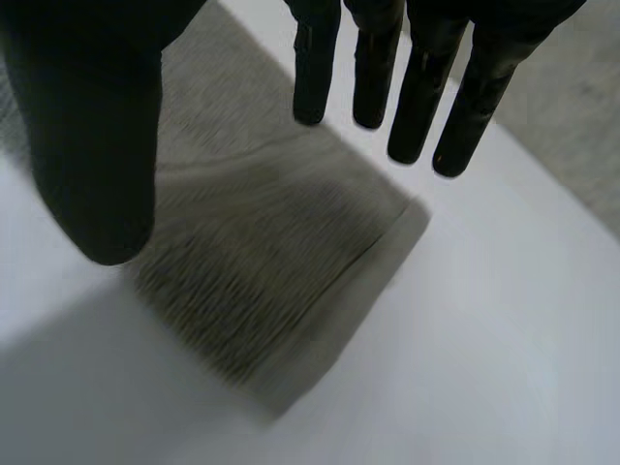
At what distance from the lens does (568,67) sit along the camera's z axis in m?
0.521

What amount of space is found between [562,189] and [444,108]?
0.738 ft

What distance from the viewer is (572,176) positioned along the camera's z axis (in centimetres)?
57.0

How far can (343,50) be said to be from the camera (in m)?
0.468

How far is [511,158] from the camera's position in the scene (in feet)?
1.788

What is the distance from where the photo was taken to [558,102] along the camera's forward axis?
543 millimetres

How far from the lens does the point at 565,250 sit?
0.479 metres

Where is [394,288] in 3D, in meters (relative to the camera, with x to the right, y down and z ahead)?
(0.074, 0.049, 0.321)

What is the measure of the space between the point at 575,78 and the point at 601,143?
9.9 cm

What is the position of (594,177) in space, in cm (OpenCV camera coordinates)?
(42.3, -7.6, 55.6)

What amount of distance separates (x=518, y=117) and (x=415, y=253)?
1.215 ft

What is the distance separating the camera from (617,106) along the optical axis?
0.509 metres

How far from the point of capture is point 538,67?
53.9 centimetres

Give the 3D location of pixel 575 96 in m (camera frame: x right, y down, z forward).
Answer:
(0.377, -0.186, 0.529)

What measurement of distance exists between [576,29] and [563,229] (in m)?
0.265

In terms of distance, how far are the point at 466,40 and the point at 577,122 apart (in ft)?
0.658

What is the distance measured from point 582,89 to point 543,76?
5.3 cm

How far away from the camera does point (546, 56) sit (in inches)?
20.82
